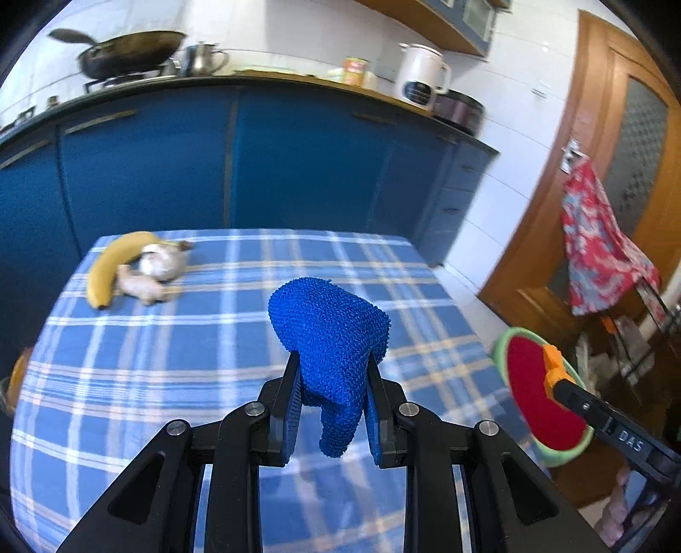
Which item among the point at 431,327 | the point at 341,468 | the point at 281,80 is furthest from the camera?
the point at 281,80

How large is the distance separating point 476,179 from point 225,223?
3.945ft

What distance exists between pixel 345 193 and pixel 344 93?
11.77 inches

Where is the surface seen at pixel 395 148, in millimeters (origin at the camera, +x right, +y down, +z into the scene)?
(188, -441, 715)

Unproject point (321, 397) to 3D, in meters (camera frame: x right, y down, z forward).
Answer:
(-0.005, 0.041, 0.095)

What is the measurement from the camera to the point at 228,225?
58.6 centimetres

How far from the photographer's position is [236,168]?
0.50 metres

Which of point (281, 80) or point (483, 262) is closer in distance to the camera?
point (281, 80)

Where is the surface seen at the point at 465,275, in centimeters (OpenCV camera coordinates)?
(77.5, -8.8, 142.0)

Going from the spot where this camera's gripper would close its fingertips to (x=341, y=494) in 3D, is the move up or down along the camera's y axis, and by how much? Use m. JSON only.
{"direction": "down", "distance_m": 0.115}

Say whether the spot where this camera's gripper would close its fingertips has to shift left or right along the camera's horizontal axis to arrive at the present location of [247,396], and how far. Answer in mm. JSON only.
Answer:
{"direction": "left", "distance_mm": 72}

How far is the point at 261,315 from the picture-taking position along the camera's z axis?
0.27 meters

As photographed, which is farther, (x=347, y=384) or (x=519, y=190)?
(x=519, y=190)

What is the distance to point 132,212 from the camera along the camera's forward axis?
1.355 feet

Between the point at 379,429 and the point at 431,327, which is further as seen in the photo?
the point at 431,327

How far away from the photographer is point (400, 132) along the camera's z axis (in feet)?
2.23

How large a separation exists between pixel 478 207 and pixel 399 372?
132.9 cm

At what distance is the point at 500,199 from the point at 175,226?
1402mm

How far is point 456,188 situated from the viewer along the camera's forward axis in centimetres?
106.3

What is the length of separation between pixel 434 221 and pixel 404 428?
1213mm

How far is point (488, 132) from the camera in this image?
1.01 meters

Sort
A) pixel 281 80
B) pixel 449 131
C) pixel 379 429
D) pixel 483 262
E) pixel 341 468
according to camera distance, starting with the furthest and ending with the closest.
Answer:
pixel 483 262
pixel 449 131
pixel 281 80
pixel 341 468
pixel 379 429

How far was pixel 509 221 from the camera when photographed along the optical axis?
110.8cm

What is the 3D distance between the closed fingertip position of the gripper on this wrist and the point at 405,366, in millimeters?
149

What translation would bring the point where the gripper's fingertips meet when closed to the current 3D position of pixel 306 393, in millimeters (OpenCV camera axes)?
(-11, 6, -32)

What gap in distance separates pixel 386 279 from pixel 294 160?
1.324ft

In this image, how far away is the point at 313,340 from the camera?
4.10 inches
